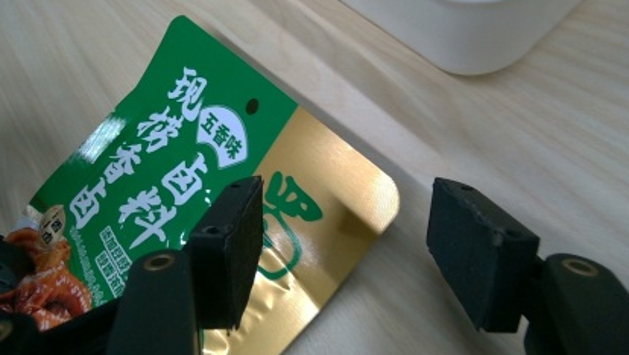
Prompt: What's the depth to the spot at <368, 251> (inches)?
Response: About 5.1 inches

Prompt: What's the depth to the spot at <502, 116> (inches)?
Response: About 5.0 inches

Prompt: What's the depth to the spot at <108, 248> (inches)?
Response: About 6.1 inches

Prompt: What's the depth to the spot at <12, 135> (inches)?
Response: About 9.1 inches

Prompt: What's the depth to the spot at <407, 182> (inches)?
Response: About 5.2 inches

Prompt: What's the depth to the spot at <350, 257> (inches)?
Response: About 4.7 inches

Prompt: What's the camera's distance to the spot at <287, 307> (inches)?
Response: About 5.0 inches

